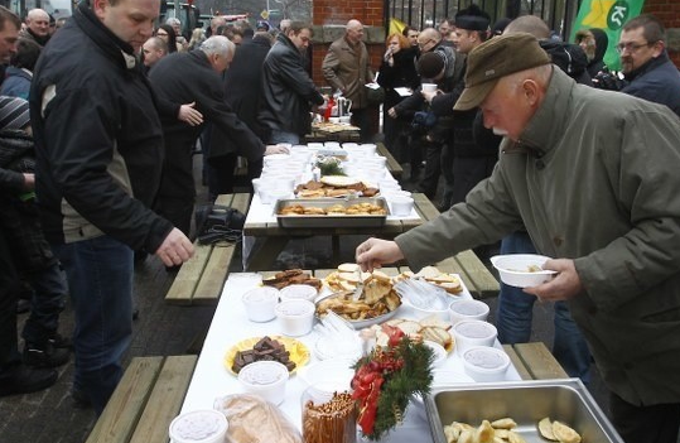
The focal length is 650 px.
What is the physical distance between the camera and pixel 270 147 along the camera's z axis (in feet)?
20.1

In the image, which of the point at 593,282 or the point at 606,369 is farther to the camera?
the point at 606,369

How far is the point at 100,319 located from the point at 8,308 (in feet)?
3.78

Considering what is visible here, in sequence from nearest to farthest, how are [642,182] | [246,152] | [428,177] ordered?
[642,182] < [246,152] < [428,177]

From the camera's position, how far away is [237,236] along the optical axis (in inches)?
186

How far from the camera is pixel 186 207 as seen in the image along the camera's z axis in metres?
5.52

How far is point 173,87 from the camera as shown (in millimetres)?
5587

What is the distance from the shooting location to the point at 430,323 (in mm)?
2581

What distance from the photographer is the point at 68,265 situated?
10.1 feet

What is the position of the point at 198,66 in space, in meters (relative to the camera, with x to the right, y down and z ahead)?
(-1.24, -1.36, 5.63)

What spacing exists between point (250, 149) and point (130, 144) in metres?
2.77

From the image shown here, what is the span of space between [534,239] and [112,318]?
6.50 ft

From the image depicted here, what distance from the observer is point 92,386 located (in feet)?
10.5

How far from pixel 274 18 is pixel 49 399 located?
42.2 meters

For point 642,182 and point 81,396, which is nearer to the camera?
point 642,182

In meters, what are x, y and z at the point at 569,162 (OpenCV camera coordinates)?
(0.72, -0.19, 2.04)

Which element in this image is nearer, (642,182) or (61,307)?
(642,182)

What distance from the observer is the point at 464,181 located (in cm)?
532

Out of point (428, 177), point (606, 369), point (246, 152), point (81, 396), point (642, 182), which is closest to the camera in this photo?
point (642, 182)

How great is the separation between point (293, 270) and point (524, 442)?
67.6 inches

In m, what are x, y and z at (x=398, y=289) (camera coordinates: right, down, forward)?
(0.27, 0.32, 3.02)

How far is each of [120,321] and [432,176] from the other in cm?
566

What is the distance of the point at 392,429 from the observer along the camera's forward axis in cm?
192
